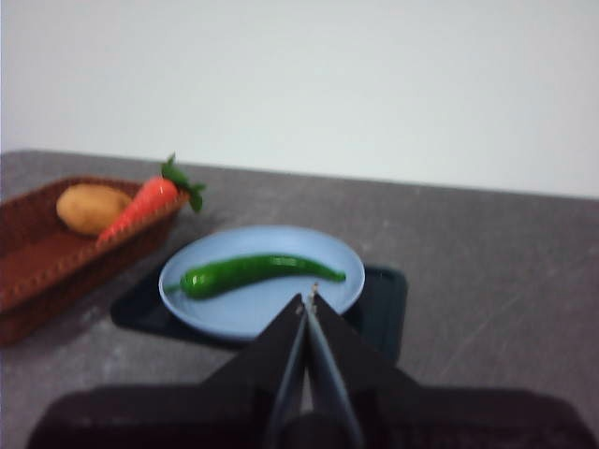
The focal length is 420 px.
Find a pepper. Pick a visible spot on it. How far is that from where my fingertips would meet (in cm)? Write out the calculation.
Where the fingertips would meet: at (306, 304), depth ≈ 13.4 cm
Pepper: at (204, 281), depth ≈ 40.0 cm
Ahead = object depth - fingertip depth = 40.0 - 13.4 = 26.6 cm
Right of the fingertips ≈ -9.7 cm
Down from the fingertips ≈ 2.9 cm
Total distance = √(ahead² + right² + down²) = √(26.6² + (-9.7)² + 2.9²) = 28.5 cm
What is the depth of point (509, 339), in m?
0.38
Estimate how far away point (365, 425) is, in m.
0.06
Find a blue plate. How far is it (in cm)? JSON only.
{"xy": [238, 313], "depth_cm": 39.4}
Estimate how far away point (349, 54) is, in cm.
69.6
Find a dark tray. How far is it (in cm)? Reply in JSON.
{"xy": [375, 315], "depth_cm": 40.0}
